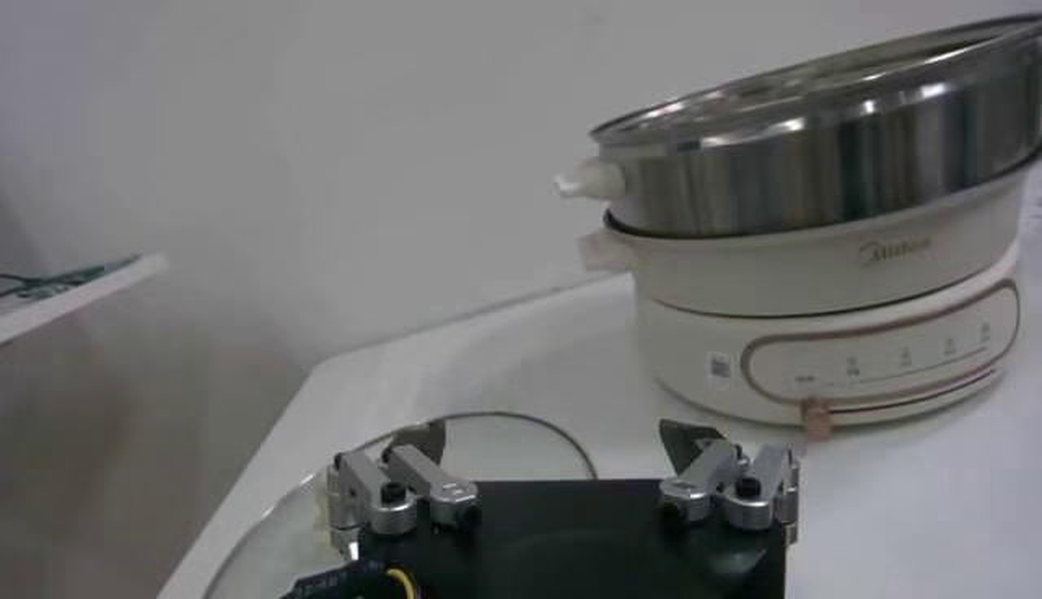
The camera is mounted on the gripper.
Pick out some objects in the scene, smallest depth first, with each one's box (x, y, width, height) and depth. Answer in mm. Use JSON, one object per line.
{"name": "stainless steel steamer pot", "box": [558, 15, 484, 223], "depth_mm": 271}
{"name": "white electric cooker", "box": [557, 15, 485, 418], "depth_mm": 304}

